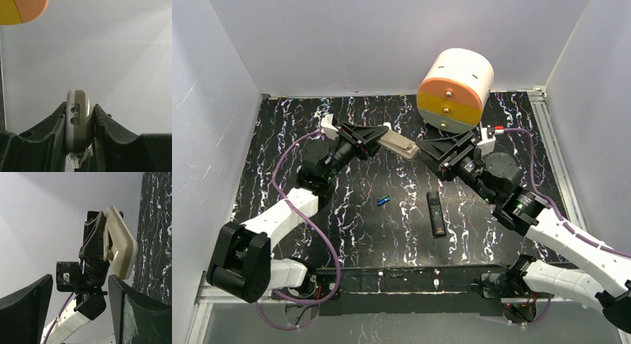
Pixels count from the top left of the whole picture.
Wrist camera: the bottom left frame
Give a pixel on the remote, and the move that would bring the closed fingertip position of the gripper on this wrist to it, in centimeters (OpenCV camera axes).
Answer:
[122, 245], offset (4.2, -3.1, 0.6)

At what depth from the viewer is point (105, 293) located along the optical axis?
0.378m

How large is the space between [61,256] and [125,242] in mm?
642

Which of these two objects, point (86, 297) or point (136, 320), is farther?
point (86, 297)

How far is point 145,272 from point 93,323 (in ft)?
1.217

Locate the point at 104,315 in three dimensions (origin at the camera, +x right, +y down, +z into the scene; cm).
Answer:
(9.4, 29.9, 80.2)

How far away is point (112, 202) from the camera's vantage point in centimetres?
81.1

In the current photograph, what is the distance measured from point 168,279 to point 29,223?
645mm

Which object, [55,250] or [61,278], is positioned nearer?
[61,278]

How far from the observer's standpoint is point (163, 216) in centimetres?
60.0

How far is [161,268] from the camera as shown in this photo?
570 millimetres

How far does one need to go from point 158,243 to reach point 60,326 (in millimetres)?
477

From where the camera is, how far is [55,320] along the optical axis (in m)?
0.415

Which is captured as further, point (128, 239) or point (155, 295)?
point (155, 295)

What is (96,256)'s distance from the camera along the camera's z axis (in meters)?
0.278

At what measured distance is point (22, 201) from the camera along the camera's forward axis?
0.749 m

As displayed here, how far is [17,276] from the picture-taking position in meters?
0.745

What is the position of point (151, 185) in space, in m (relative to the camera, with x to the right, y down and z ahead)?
(0.306, -0.339, 0.721)
